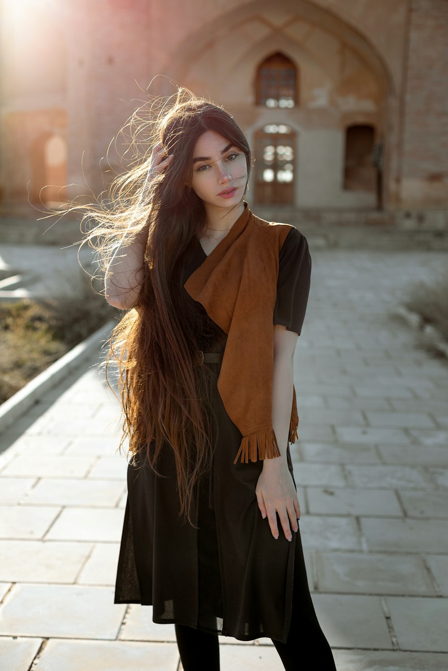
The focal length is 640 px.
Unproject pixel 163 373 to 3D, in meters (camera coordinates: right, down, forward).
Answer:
(-0.16, 0.10, 1.71)

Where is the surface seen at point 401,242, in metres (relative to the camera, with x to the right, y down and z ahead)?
(4.68, -2.45, 16.84)

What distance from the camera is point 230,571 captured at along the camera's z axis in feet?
5.48

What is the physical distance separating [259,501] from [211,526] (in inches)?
8.3

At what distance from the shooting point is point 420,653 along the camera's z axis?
7.41 feet

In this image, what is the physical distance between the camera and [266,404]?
1.59 m

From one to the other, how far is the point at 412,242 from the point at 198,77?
28.7ft

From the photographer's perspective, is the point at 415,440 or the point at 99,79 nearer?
the point at 415,440

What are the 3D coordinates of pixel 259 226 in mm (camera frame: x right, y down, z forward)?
(93, -286, 1672)

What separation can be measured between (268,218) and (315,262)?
13.2ft

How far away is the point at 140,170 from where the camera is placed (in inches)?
74.5

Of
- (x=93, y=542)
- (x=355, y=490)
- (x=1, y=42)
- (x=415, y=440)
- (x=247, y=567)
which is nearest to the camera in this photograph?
(x=247, y=567)

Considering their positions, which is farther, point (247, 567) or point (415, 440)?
point (415, 440)

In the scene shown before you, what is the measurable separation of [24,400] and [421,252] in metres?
13.3

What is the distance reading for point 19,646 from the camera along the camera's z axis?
229 centimetres

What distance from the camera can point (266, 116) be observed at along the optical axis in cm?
2045

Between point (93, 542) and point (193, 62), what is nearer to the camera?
point (93, 542)

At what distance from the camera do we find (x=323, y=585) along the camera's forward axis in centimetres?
269

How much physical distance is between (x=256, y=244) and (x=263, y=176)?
20261 millimetres

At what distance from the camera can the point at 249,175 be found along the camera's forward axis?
1789mm

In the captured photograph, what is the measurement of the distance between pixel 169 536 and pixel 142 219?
0.88 m

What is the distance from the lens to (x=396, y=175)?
18250mm

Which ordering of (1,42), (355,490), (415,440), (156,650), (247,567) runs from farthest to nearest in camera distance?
(1,42) → (415,440) → (355,490) → (156,650) → (247,567)
